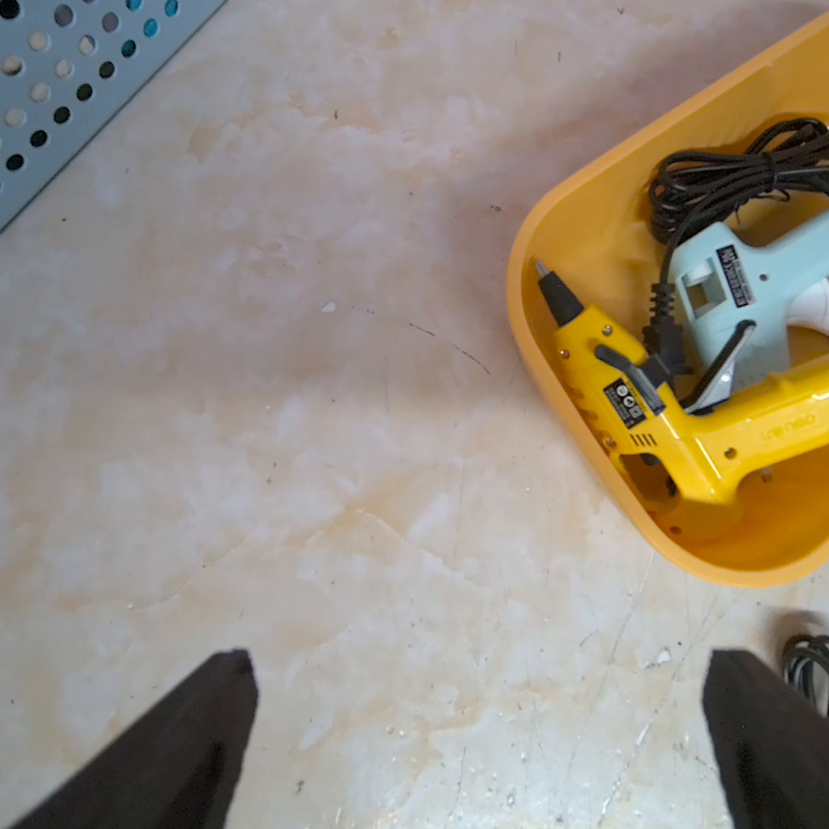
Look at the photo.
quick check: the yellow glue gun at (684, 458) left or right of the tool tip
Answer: Right
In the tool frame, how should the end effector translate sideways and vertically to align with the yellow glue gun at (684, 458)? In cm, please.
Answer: Right 8.4 centimeters, down 3.4 centimeters
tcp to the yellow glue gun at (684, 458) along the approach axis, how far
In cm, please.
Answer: About 11.5 centimeters
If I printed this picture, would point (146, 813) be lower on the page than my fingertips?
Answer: Yes
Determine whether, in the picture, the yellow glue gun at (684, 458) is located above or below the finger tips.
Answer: Above
